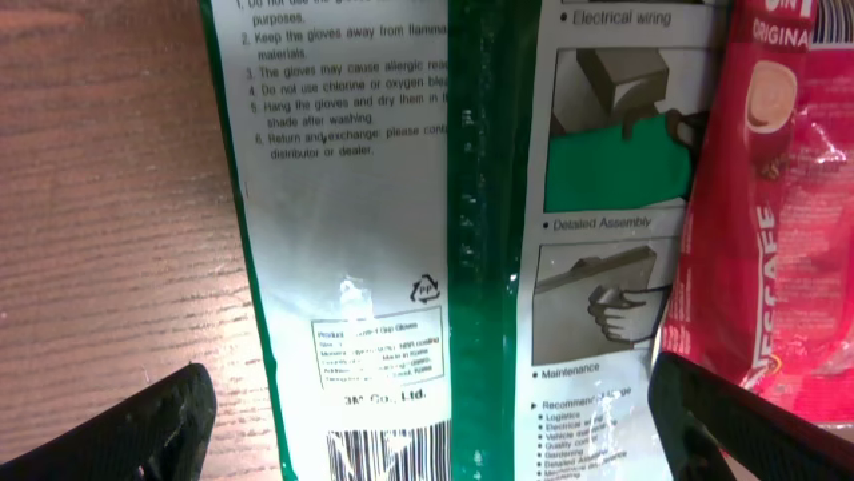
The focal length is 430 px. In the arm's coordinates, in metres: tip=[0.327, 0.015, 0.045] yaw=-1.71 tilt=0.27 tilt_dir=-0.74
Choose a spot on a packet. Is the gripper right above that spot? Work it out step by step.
Packet: pixel (330, 67)
Where the gripper would land: (409, 349)
Gap right in the image ≈ -0.018 m
Gap up in the image ≈ 0.071 m
Image right, in the arm's axes = (cos(yaw), sin(yaw)) = (cos(-1.71), sin(-1.71)) = (-0.139, -0.990)
Image up, in the arm's axes = (-sin(yaw), cos(yaw)) = (0.990, -0.139)
Move = gap right × image right + gap up × image up = -0.018 × (-0.139, -0.990) + 0.071 × (0.990, -0.139) = (0.073, 0.008) m
Target = tip + move = (0.327, 0.015) + (0.073, 0.008) = (0.400, 0.023) m
Length of the move = √(0.073² + 0.008²) = 0.073 m
Lined up (within 0.02 m)? 0.073 ≥ 0.02, so no
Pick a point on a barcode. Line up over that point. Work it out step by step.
Barcode: pixel (398, 454)
Where the gripper would land: (409, 349)
Gap right in the image ≈ -0.003 m
Gap up in the image ≈ -0.036 m
Image right, in the arm's axes = (cos(yaw), sin(yaw)) = (cos(-1.71), sin(-1.71)) = (-0.139, -0.990)
Image up, in the arm's axes = (-sin(yaw), cos(yaw)) = (0.990, -0.139)
Move = gap right × image right + gap up × image up = -0.003 × (-0.139, -0.990) + (-0.036) × (0.990, -0.139) = (-0.035, 0.008) m
Target = tip + move = (0.327, 0.015) + (-0.035, 0.008) = (0.292, 0.023) m
Length of the move = √((-0.035)² + 0.008²) = 0.036 m
Lined up already (within 0.02 m)? 0.036 ≥ 0.02, so no
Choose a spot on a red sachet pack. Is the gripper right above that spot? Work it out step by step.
Red sachet pack: pixel (761, 314)
Where the gripper would land: (409, 349)
Gap right in the image ≈ 0.084 m
Gap up in the image ≈ 0.015 m
Image right, in the arm's axes = (cos(yaw), sin(yaw)) = (cos(-1.71), sin(-1.71)) = (-0.139, -0.990)
Image up, in the arm's axes = (-sin(yaw), cos(yaw)) = (0.990, -0.139)
Move = gap right × image right + gap up × image up = 0.084 × (-0.139, -0.990) + 0.015 × (0.990, -0.139) = (0.003, -0.085) m
Target = tip + move = (0.327, 0.015) + (0.003, -0.085) = (0.330, -0.070) m
Length of the move = √(0.003² + (-0.085)²) = 0.085 m
Lined up (within 0.02 m)? 0.085 ≥ 0.02, so no
